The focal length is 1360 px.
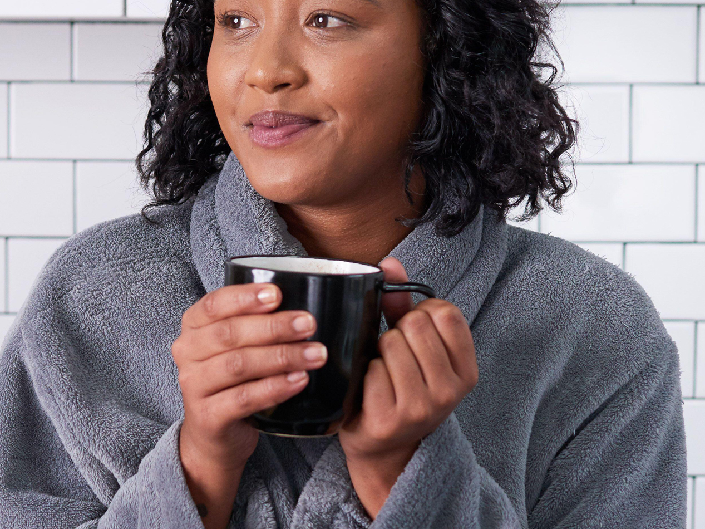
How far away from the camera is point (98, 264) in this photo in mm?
1071

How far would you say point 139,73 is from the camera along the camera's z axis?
185cm

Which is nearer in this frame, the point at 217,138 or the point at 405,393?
the point at 405,393

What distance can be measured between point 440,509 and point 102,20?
1.07 meters

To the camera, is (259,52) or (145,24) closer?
(259,52)

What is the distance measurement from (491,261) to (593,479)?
18 centimetres

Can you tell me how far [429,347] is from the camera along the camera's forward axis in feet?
2.68

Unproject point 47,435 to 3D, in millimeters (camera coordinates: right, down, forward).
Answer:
(-239, 134, 1047)

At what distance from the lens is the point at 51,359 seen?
3.34ft

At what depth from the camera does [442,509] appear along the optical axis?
0.89 metres

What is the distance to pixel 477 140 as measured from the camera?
106 cm

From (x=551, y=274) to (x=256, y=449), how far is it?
0.96 ft

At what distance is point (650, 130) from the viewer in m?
1.88

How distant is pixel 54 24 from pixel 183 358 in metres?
1.14

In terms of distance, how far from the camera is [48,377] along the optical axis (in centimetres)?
102

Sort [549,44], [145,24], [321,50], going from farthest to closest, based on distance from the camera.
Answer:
[145,24] → [549,44] → [321,50]

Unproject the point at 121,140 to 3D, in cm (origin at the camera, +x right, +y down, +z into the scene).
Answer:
(-32, -17, 187)

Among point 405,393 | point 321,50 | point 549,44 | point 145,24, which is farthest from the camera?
point 145,24

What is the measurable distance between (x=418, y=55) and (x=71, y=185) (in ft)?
3.13

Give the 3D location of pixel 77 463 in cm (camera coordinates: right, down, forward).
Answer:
(-21, 15, 101)

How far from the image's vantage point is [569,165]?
181 centimetres

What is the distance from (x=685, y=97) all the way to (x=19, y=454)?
3.80 feet

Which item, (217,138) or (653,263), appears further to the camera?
(653,263)
